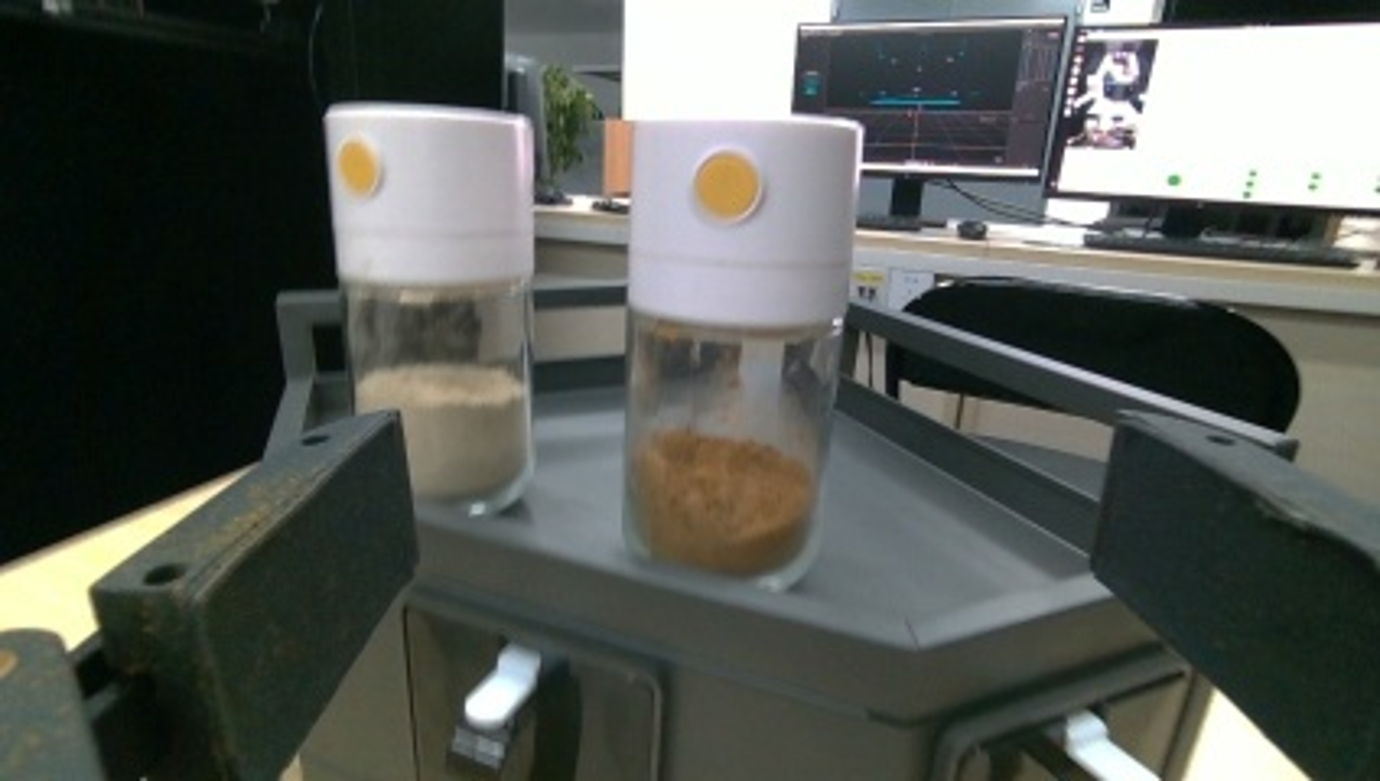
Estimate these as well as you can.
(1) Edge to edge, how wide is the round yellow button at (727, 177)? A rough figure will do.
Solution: 16 mm.
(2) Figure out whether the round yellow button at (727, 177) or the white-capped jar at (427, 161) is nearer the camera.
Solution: The round yellow button.
